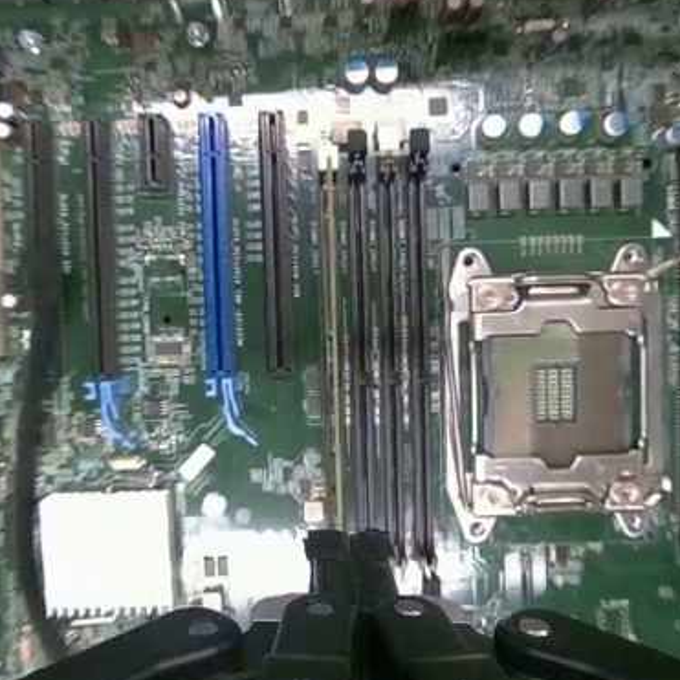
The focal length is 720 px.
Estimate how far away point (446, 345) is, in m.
0.252
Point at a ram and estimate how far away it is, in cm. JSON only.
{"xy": [329, 363], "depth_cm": 25.3}
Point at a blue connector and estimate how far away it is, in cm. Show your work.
Location: (217, 253)
Edges: (213, 114), (221, 377)
Size in pixels = √((221 - 213)² + (377 - 114)²) = 263 px
Actual size ≈ 9.0 cm
Depth = focal length × actual size / size in pixels = 720 × 9.0 / 263 = 24.6 cm
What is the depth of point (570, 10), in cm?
24.9
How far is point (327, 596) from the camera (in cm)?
11.5
